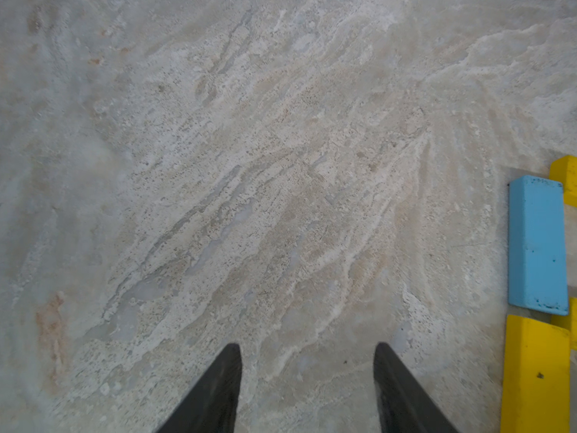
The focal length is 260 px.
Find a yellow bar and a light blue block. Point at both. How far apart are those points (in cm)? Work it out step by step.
Yellow bar: pixel (536, 342), depth ≈ 16.1 cm
Light blue block: pixel (536, 246), depth ≈ 17.5 cm
Offset in the image plane ≈ 5.5 cm
Depth offset = 17.5 - 16.1 = 1.4 cm
Distance = √(offset in the image plane² + depth offset²) = √(5.5² + 1.4²) = 5.7 cm
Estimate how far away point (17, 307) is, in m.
0.17
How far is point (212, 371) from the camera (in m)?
0.08
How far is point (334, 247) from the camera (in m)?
0.19
